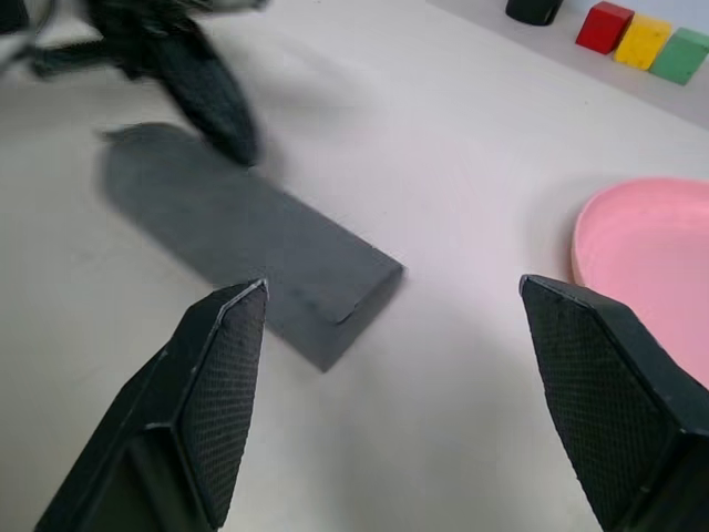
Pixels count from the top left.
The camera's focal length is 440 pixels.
Question: Next: pixel (168,200) or pixel (670,500), which is closer to the camera?
Answer: It's pixel (670,500).

Question: Pixel (211,432) and pixel (283,264): which one is nearer to the camera?
Answer: Pixel (211,432), by the look of it.

Question: how far away is pixel (423,337) from the camera in this shot
Report lengths in cm. Round it.
Answer: The depth is 20 cm.

Question: what is distance of pixel (214,205) to the camera
Report lengths in cm. Round it.
Answer: 20 cm or so.

Question: How far from the camera would you say pixel (223,163) is in cm? Round it.
Answer: 22 cm.

